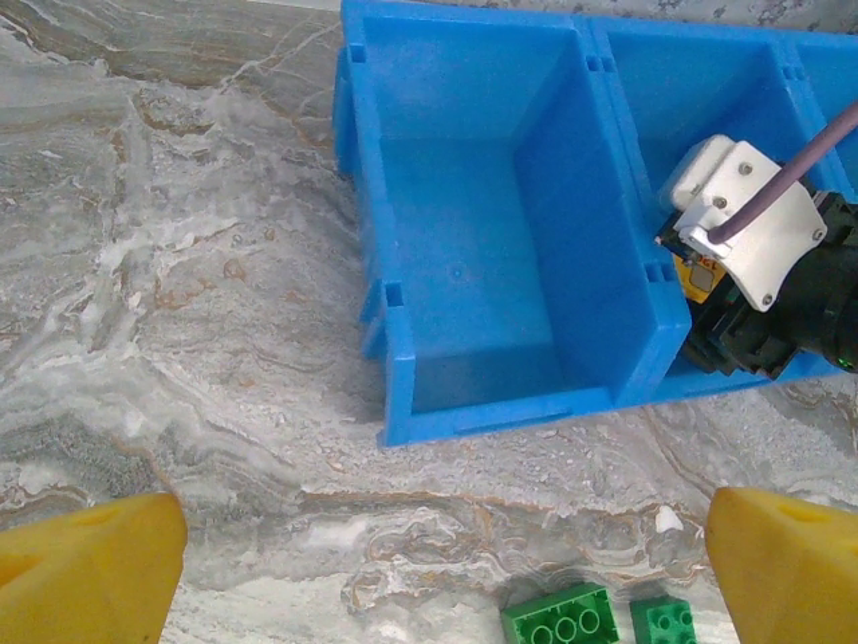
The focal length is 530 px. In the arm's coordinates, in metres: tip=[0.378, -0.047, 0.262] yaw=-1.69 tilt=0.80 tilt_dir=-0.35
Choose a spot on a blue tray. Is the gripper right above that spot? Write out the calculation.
Blue tray: at (511, 141)
Where the gripper would land: (348, 506)
Gap right in the image ≈ 0.110 m
Gap up in the image ≈ 0.273 m
Image right, in the arm's axes = (cos(yaw), sin(yaw)) = (cos(-1.69), sin(-1.69)) = (-0.119, -0.993)
Image up, in the arm's axes = (-sin(yaw), cos(yaw)) = (0.993, -0.119)
Move = gap right × image right + gap up × image up = 0.110 × (-0.119, -0.993) + 0.273 × (0.993, -0.119) = (0.258, -0.142) m
Goal = tip + move = (0.378, -0.047) + (0.258, -0.142) = (0.636, -0.189) m
Length of the move = √(0.258² + (-0.142)²) = 0.294 m
Lined up (within 0.02 m)? 0.294 ≥ 0.02, so no
